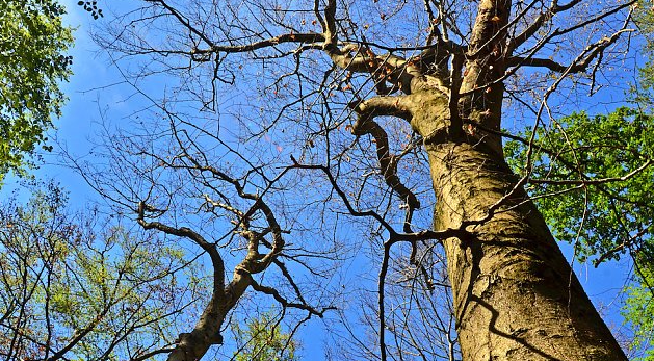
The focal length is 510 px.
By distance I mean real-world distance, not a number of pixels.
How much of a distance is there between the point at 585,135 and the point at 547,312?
543cm

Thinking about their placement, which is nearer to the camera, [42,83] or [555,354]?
[555,354]

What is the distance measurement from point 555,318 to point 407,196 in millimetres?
2294

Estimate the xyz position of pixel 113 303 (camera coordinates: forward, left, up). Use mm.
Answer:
(5511, 2208, -1276)

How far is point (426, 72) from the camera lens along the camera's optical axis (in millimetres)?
3850

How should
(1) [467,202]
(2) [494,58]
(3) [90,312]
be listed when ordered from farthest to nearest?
1. (3) [90,312]
2. (2) [494,58]
3. (1) [467,202]

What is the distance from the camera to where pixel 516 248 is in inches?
77.2

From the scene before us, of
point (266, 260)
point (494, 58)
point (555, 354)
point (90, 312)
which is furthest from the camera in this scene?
point (90, 312)

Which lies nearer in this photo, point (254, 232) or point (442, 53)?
point (442, 53)

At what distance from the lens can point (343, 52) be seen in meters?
4.71

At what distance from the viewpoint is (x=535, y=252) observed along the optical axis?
195 cm

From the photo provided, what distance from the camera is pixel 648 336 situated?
785cm

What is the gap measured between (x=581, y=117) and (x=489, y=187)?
16.4ft

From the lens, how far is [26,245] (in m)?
6.27

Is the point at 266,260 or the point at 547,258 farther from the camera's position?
the point at 266,260

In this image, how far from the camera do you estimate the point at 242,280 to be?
5782 mm

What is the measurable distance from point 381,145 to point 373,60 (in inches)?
53.4

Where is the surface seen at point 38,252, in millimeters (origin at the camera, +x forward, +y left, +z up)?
(5716, 3069, -766)

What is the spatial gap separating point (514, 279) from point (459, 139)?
1.21 m

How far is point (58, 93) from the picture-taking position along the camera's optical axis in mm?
9205

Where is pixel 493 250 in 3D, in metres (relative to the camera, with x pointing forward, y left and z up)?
(1.98, -0.66, -0.27)

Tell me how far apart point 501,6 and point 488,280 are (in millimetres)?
2548

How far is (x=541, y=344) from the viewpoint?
1529 mm
